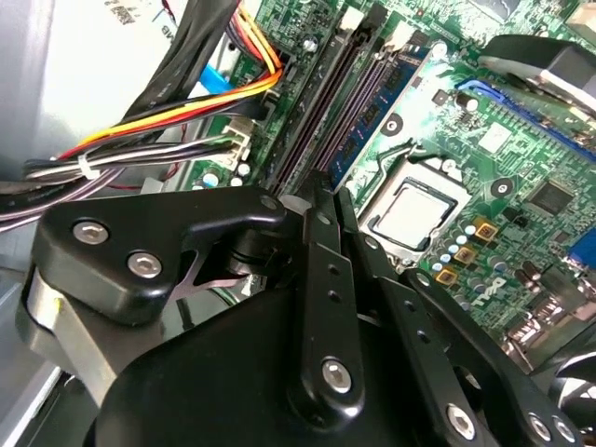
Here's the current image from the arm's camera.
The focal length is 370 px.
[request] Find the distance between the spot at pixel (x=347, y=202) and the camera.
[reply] 154 millimetres
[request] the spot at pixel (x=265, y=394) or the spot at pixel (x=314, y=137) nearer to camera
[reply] the spot at pixel (x=265, y=394)
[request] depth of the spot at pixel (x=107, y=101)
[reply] 194 millimetres
